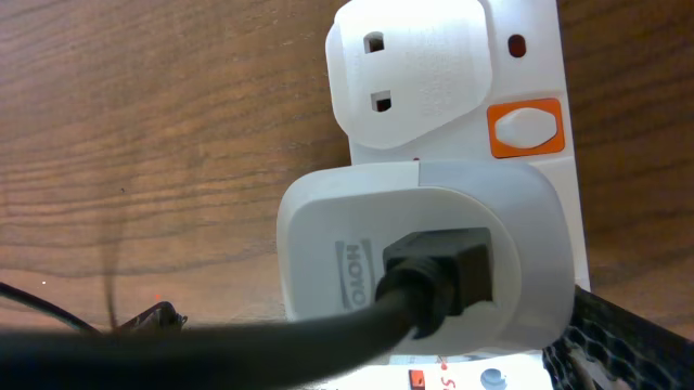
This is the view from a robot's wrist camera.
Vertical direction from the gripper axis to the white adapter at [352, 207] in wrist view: up
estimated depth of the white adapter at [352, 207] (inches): 3
